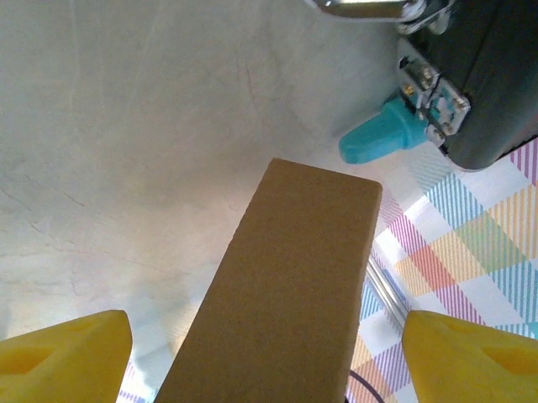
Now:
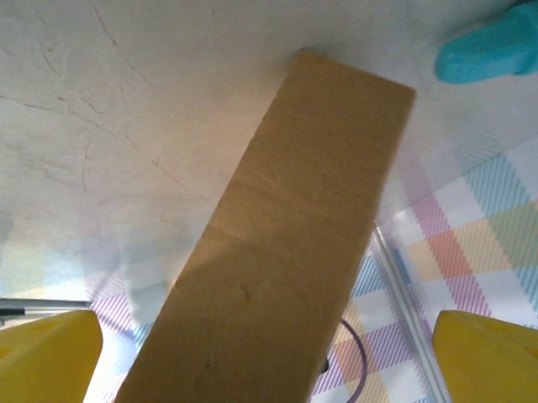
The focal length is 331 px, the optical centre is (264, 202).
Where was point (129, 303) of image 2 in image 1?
[135, 372]
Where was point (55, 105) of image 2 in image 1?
[44, 249]
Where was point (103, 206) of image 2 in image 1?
[94, 300]
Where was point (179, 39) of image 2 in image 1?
[130, 190]
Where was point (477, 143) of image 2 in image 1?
[421, 172]
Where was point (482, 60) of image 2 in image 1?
[372, 147]
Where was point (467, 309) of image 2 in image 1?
[460, 316]
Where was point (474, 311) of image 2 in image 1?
[466, 318]
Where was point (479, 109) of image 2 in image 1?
[406, 154]
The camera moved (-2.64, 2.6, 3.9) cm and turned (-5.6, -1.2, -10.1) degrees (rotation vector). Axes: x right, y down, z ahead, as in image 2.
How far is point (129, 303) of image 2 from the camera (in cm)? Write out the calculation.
Same point in image 1: (135, 372)
Lens distortion: small
Without the rotation = (135, 372) rotated by (5.6, 1.2, 10.1) degrees = (124, 309)
Parallax in y = 309 − 303 = 6 px, too small to triangulate
Depth ≈ 77.5 cm
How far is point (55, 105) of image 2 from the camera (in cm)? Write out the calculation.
Same point in image 1: (44, 249)
Lens distortion: small
Without the rotation = (44, 249) rotated by (5.6, 1.2, 10.1) degrees = (53, 178)
Parallax in y = 178 − 105 = 73 px
Pixels from centre = 178 − 202 = -24 px
Depth = (focal length × move down − pixels from centre × move ahead) ÷ parallax = (331 × 2.6 − (-24) × 3.9) ÷ 73 = (860.6 − (-93.6)) ÷ 73 = 954.2 ÷ 73 = 13.1 cm
